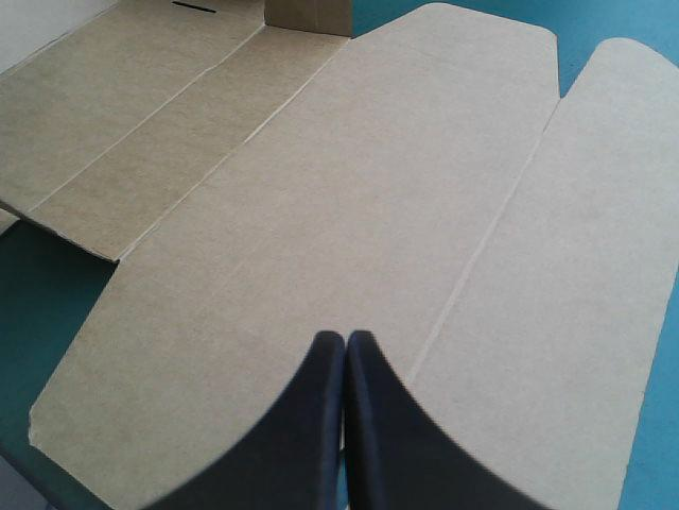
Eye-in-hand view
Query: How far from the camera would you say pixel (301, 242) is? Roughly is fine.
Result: Seen from the camera, pixel (301, 242) lies at a depth of 33 cm.
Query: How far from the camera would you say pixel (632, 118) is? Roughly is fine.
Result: Seen from the camera, pixel (632, 118) lies at a depth of 38 cm.
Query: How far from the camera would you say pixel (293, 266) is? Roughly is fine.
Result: Seen from the camera, pixel (293, 266) lies at a depth of 32 cm.
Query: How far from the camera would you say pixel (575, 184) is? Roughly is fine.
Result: Seen from the camera, pixel (575, 184) lies at a depth of 35 cm.
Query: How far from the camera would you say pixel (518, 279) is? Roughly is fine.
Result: Seen from the camera, pixel (518, 279) lies at a depth of 30 cm.
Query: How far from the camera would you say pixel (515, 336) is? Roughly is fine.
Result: Seen from the camera, pixel (515, 336) lies at a depth of 28 cm.
